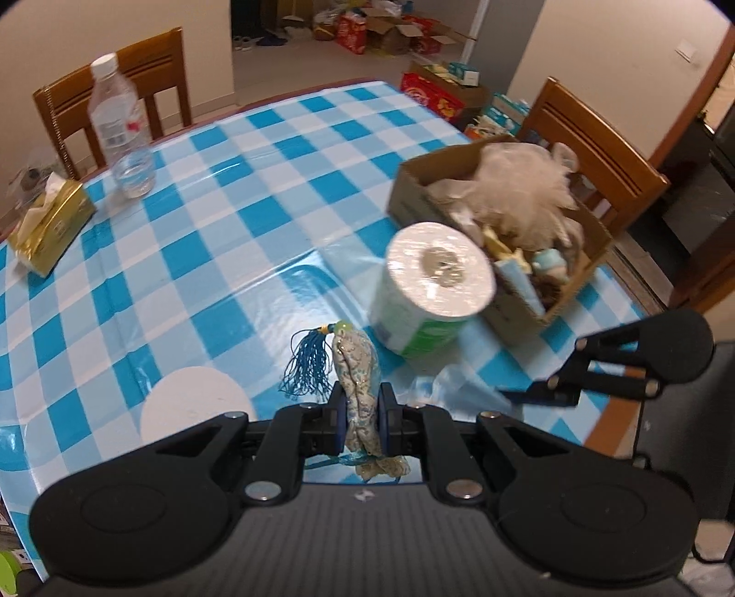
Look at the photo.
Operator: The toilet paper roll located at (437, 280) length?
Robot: Around 0.133 metres.
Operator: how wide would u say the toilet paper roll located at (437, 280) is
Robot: Around 0.090 metres.
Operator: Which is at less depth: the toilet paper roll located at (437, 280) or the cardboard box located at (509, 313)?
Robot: The toilet paper roll.
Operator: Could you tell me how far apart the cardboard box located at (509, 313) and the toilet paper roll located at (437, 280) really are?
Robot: Around 0.119 metres.
